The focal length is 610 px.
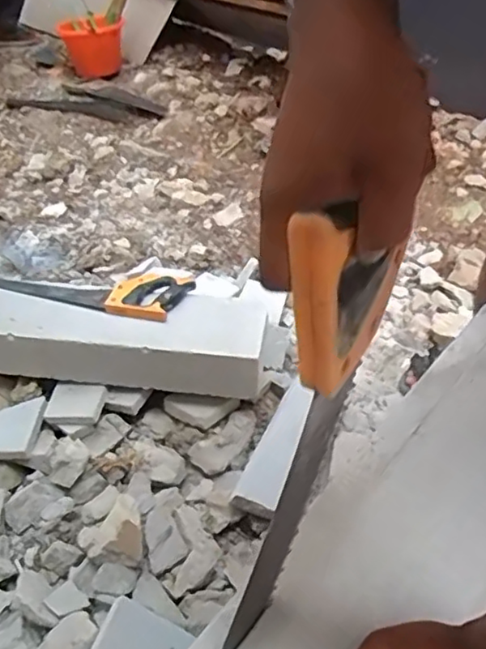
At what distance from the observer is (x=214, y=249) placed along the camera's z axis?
1.539 meters

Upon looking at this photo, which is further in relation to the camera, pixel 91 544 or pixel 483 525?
pixel 91 544

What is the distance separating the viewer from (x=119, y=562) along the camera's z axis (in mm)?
899

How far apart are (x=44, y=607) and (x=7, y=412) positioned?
0.360 meters

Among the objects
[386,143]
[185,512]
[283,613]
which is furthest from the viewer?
[185,512]

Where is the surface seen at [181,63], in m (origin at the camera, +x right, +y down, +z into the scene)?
(-0.245, -1.010, 2.374)

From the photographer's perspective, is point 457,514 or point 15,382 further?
point 15,382

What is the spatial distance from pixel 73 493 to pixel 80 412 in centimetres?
14.5

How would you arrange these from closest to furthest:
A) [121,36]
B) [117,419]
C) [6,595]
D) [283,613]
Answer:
[283,613] < [6,595] < [117,419] < [121,36]

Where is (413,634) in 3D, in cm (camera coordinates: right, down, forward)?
(10.7, 19.6, 38.5)

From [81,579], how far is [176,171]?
1257 mm

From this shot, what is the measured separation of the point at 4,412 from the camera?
107.6cm

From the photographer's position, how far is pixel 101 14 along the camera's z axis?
2.211m

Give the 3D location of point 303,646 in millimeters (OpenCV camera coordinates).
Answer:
(41, 223, 415)

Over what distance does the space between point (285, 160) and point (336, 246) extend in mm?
47

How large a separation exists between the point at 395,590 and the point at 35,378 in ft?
2.814

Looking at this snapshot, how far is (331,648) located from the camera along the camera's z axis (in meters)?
0.415

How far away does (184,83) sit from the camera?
2230mm

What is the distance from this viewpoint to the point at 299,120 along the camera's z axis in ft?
0.922

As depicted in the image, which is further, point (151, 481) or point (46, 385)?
point (46, 385)

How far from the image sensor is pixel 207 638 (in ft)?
1.370

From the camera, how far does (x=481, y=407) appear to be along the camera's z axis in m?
0.609

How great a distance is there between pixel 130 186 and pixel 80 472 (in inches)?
39.08
